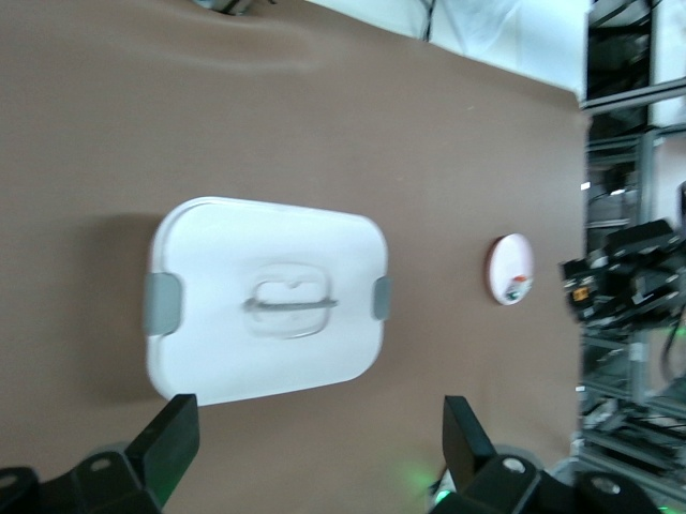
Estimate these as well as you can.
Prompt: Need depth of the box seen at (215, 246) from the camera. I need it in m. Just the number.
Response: 0.463

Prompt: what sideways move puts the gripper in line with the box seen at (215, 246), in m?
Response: left: 0.136

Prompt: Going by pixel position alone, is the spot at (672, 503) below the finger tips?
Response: yes

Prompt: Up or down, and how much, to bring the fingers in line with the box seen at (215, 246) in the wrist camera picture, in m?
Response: up: 0.052

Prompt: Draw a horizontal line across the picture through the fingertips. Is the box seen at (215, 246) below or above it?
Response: above

